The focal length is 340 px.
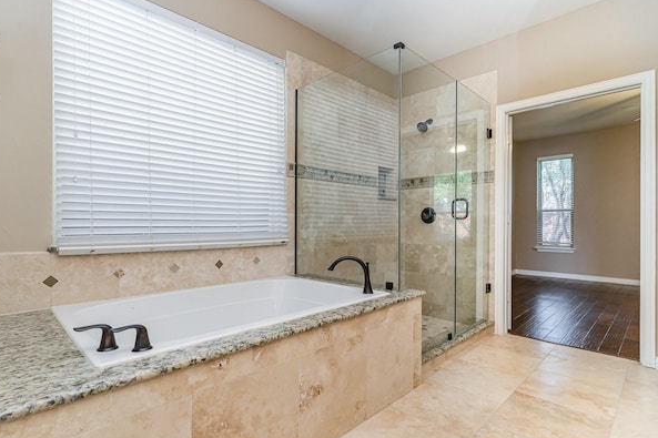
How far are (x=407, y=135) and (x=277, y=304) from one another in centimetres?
170

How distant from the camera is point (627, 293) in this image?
15.3 feet

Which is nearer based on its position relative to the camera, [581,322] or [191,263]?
[191,263]

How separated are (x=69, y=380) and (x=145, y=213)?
1.17 meters

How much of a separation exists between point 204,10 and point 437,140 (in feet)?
6.70

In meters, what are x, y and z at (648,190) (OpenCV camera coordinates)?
(2.09, -0.19, 2.30)

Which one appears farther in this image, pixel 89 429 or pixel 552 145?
pixel 552 145

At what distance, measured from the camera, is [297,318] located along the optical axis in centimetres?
143

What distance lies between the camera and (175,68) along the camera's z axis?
2.00 metres

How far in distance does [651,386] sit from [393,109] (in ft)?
7.92

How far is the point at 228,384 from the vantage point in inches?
42.8

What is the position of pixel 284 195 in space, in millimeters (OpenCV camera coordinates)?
(-341, -177, 2612)

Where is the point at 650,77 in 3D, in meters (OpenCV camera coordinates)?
(2.10, -0.93, 2.30)

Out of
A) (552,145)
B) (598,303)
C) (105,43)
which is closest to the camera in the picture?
(105,43)

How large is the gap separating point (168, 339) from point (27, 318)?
614 mm

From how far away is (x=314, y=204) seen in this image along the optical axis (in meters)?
2.75

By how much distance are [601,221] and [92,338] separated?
22.2 feet

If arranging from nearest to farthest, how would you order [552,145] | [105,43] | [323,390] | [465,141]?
[323,390] < [105,43] < [465,141] < [552,145]

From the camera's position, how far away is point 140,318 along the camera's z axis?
1729 mm

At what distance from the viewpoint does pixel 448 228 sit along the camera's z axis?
2.96 meters

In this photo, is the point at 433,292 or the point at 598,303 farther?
the point at 598,303

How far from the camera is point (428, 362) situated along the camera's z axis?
2180 millimetres

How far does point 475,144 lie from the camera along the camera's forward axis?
3079 millimetres
